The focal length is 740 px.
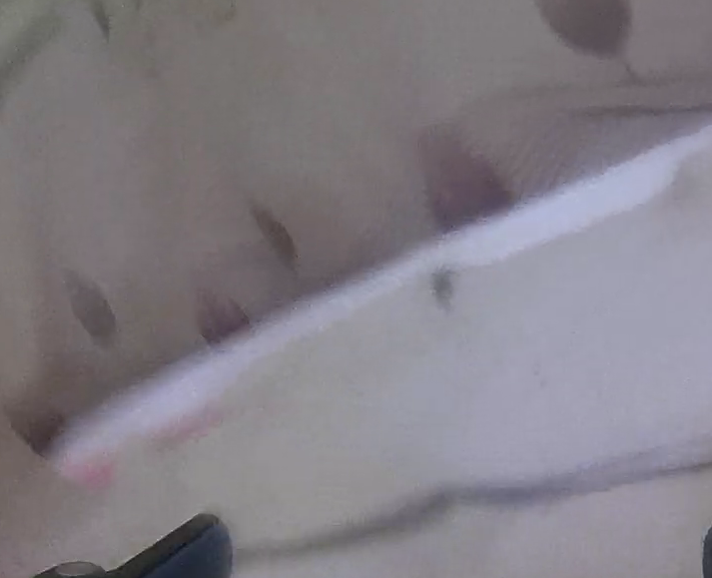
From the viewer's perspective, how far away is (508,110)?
0.47 metres

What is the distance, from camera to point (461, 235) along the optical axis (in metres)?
0.46

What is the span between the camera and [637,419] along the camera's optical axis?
193mm

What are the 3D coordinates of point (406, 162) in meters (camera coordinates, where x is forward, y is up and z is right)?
(0.511, 0.087, 0.034)

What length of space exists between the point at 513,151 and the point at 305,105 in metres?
0.15

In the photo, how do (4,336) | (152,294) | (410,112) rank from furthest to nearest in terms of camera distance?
(4,336)
(152,294)
(410,112)

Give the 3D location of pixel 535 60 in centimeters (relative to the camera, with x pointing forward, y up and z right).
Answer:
(44.7, 14.5, 10.9)

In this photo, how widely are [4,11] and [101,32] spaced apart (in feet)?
0.36

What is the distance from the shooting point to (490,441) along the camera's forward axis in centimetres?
22.6

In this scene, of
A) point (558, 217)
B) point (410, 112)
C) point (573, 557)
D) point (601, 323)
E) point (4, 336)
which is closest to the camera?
point (573, 557)

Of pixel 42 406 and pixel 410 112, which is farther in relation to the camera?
pixel 42 406

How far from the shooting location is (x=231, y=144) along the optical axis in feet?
1.77

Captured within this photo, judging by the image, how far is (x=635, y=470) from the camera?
0.578 ft

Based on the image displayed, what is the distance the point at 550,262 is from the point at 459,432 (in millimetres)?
115

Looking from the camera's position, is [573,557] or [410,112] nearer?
[573,557]

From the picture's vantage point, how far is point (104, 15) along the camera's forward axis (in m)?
0.52

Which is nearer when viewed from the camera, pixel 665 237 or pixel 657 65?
pixel 665 237

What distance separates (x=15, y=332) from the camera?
73.9 centimetres

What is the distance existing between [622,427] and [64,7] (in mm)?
527

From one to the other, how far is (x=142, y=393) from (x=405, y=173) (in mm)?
293

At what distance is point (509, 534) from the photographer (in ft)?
0.62

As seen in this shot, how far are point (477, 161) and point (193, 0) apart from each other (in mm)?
231

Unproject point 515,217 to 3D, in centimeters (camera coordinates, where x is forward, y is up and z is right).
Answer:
(43.7, 4.3, 9.4)
